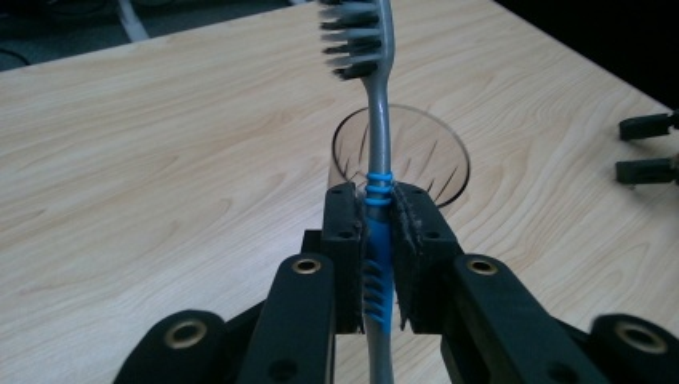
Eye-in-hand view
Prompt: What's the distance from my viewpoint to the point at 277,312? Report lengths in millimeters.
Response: 60 mm

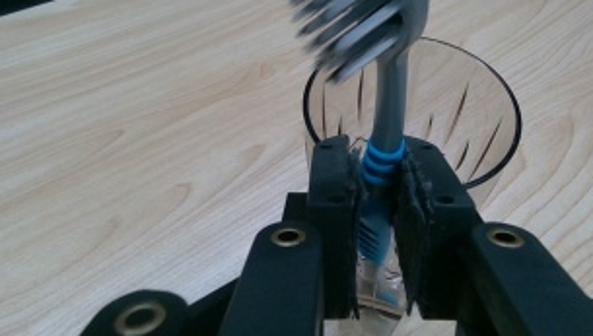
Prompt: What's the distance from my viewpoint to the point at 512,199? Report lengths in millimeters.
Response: 237 mm

